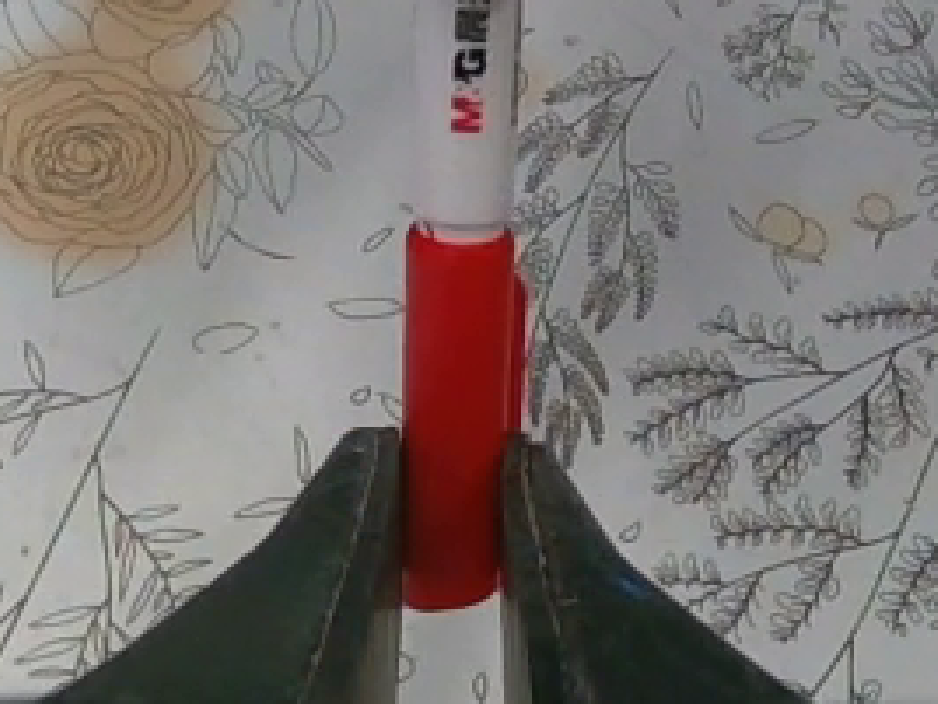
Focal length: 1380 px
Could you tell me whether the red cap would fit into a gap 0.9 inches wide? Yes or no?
Yes
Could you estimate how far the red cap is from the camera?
I'd say 5.3 inches.
